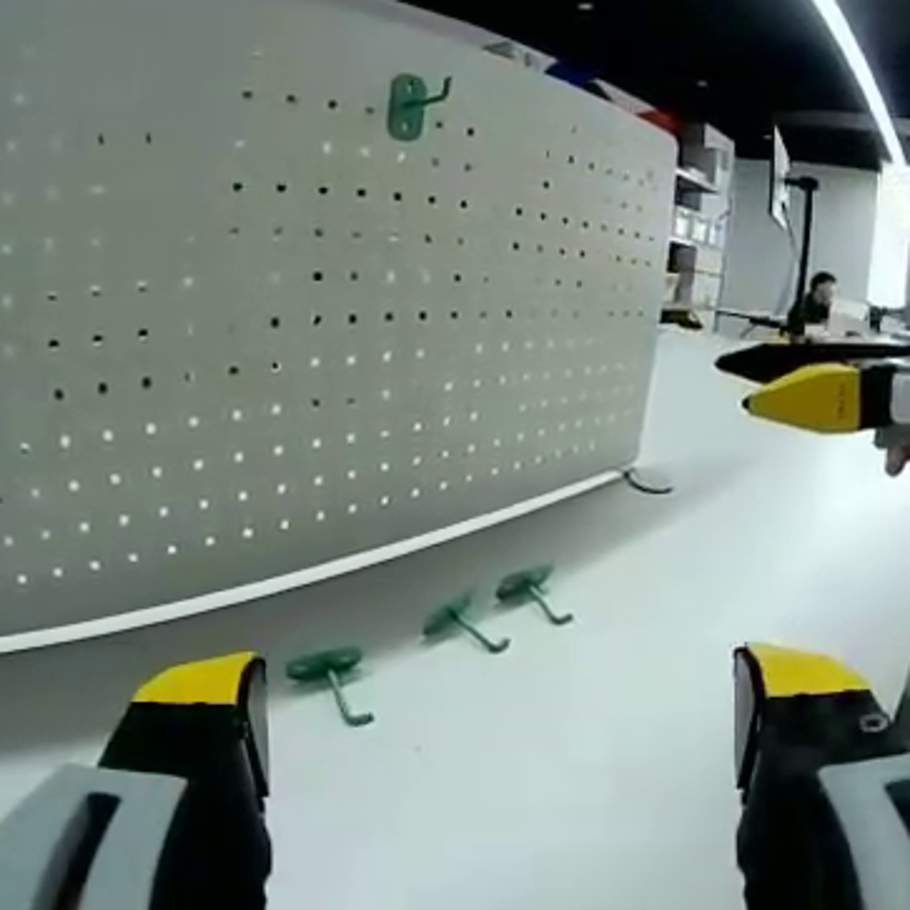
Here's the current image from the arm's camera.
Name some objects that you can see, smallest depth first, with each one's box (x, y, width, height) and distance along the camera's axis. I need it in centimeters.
- green hook: [286, 647, 88, 80]; 25.6 cm
- green hook: [389, 73, 65, 67]; 29.0 cm
- green hook: [424, 592, 85, 62]; 31.5 cm
- green hook: [496, 564, 78, 63]; 35.3 cm

